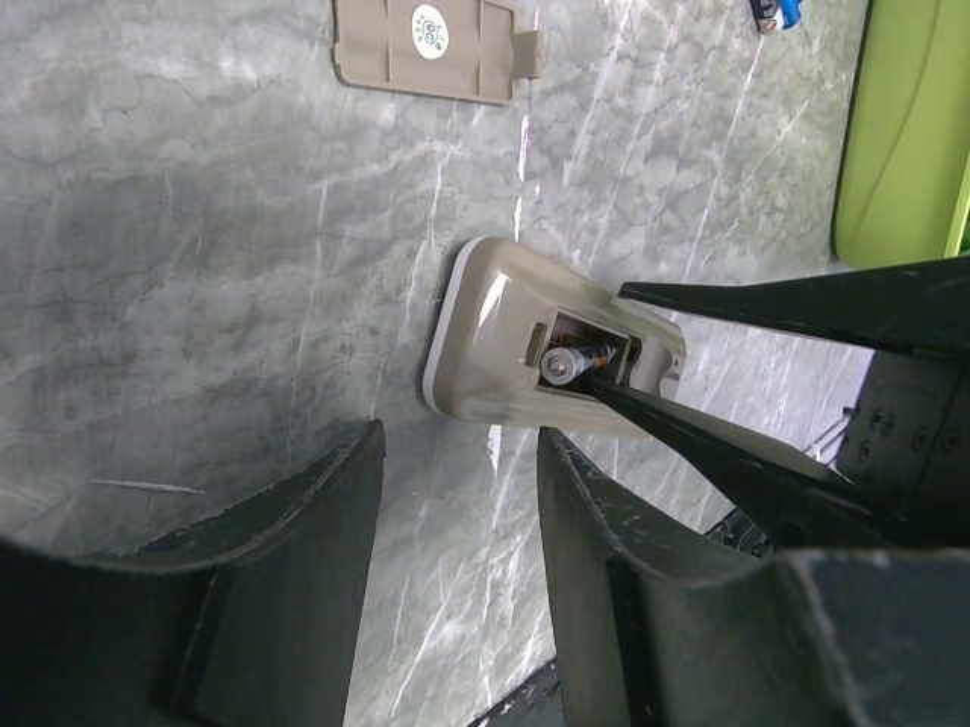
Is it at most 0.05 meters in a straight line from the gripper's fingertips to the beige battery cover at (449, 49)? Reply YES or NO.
NO
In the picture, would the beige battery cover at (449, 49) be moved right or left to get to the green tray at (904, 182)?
Right
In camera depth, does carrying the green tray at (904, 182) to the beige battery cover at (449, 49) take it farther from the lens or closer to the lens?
Closer
